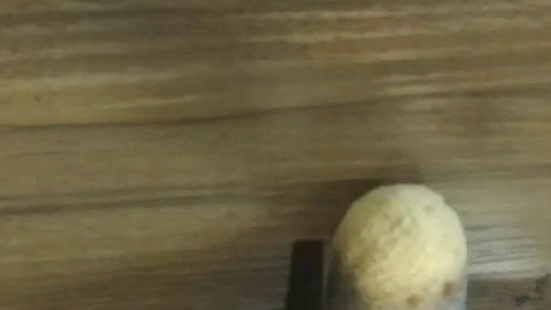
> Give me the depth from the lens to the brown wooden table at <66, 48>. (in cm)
Approx. 15.0 centimeters.
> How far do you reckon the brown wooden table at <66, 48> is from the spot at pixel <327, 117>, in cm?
Approx. 5.8 centimeters.
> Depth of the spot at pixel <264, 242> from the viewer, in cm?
Approx. 18.0 centimeters.
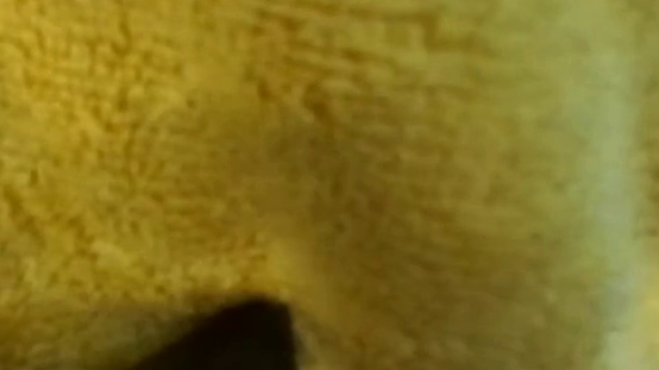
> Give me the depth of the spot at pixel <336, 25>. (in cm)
Approx. 11.4 centimeters.
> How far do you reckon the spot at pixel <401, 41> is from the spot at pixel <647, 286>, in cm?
Approx. 5.3 centimeters.
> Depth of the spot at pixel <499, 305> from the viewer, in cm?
Approx. 13.0 centimeters.
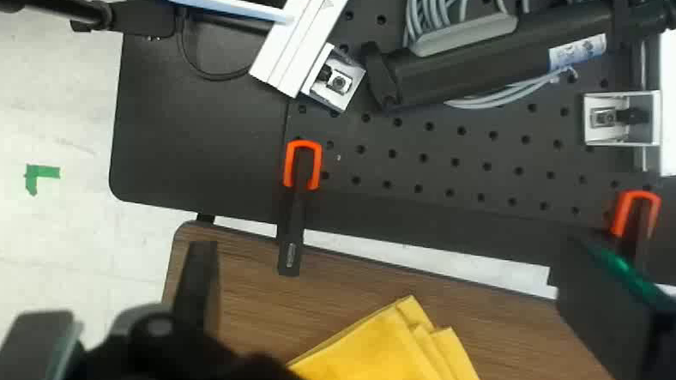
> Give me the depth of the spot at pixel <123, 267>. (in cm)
Approx. 136.6 centimeters.
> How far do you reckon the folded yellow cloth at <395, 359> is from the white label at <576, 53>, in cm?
Approx. 32.7 centimeters.
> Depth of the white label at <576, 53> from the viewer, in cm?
Approx. 45.3 centimeters.
